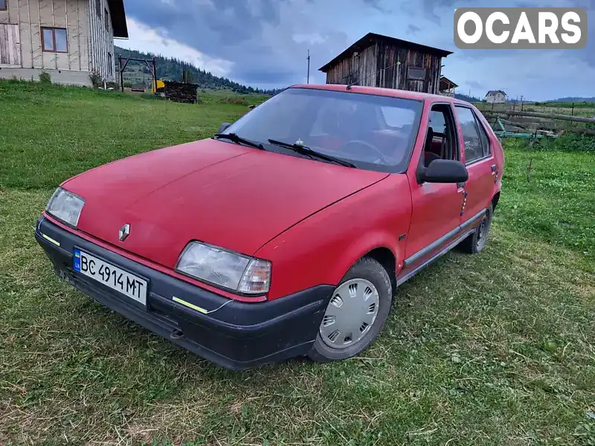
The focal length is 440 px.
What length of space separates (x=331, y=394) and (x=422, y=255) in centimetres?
132

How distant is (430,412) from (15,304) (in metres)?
2.67

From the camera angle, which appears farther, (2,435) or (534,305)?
(534,305)

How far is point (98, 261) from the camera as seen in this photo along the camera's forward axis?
88.8 inches

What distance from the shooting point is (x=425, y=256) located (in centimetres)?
325

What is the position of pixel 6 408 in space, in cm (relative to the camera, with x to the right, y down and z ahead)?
(-137, 87, 205)

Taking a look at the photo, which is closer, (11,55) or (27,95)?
(27,95)

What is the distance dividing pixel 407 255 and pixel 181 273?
61.8 inches

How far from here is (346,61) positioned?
23.8m

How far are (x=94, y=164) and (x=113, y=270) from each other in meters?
5.51

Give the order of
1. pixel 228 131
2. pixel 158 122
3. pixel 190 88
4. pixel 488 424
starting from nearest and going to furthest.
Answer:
pixel 488 424 → pixel 228 131 → pixel 158 122 → pixel 190 88

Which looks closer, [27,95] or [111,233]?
[111,233]

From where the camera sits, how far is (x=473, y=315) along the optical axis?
333 cm

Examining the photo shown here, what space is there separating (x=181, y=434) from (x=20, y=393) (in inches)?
33.5

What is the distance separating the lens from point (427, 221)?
308cm

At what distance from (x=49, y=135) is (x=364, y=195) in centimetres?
859

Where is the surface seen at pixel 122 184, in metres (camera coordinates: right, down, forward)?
(-1.01, -0.22, 2.51)

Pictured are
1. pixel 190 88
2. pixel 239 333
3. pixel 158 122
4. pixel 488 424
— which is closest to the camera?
pixel 239 333

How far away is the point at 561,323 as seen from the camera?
331 centimetres

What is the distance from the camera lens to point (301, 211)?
217 centimetres

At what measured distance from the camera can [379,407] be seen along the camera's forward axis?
2.25 metres

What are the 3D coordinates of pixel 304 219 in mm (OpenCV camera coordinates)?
(34, -16, 2115)

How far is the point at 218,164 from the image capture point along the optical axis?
273cm
